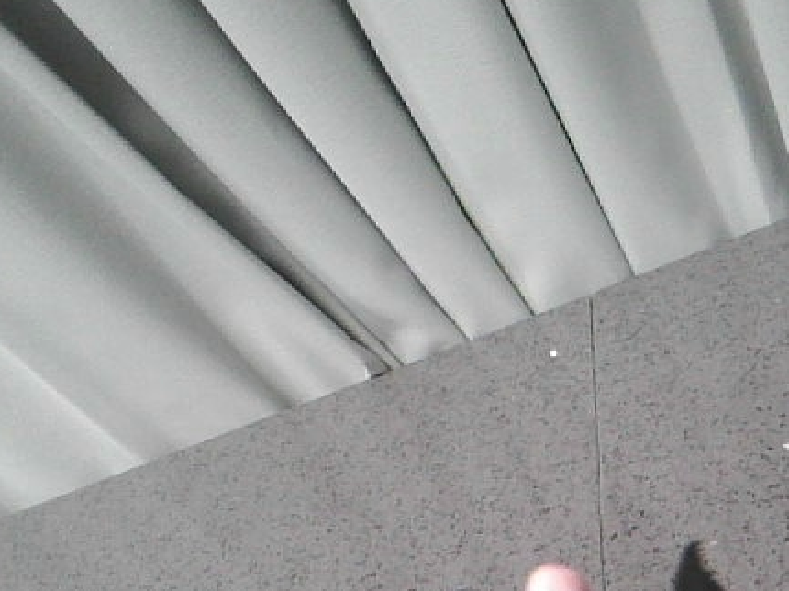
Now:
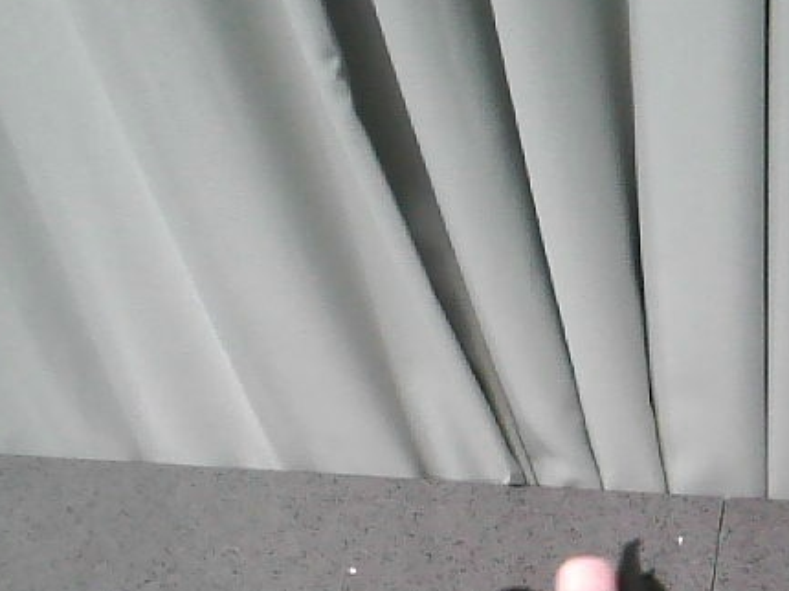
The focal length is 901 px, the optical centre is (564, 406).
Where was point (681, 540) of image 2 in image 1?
[555, 351]
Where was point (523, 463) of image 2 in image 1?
[378, 349]
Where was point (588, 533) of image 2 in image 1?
[459, 386]
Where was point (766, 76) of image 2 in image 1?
out of view
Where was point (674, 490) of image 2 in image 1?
[537, 309]
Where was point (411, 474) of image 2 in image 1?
[273, 411]
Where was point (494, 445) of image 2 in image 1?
[341, 344]
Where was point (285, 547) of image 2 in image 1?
[157, 530]
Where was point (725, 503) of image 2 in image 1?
[592, 299]
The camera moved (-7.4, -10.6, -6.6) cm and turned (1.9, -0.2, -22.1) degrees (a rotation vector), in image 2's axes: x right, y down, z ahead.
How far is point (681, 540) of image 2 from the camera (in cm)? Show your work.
Match in image 1: (555, 351)
Lens distortion: small
With the camera's turn undone = (555, 351) rotated by (-1.9, 0.2, 22.1) degrees = (574, 381)
Shift in y = 381 - 540 = -159 px
Pixels from centre = 381 - 406 = -25 px
Depth = (focal length · move down - pixels from centre · move ahead) / shift = (901 · (-10.6) - (-25) · (-6.6)) / (-159) = (-9550.6 - 165) / (-159) = -9715.6 / (-159) = 61.1 cm
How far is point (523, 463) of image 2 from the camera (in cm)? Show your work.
Match in image 1: (378, 349)
Lens distortion: small
With the camera's turn undone = (378, 349) rotated by (-1.9, 0.2, 22.1) degrees = (411, 313)
Shift in y = 313 - 463 = -150 px
Pixels from centre = 313 - 406 = -93 px
Depth = (focal length · move down - pixels from centre · move ahead) / shift = (901 · (-10.6) - (-93) · (-6.6)) / (-150) = (-9550.6 - 613.8) / (-150) = -10164.4 / (-150) = 67.8 cm
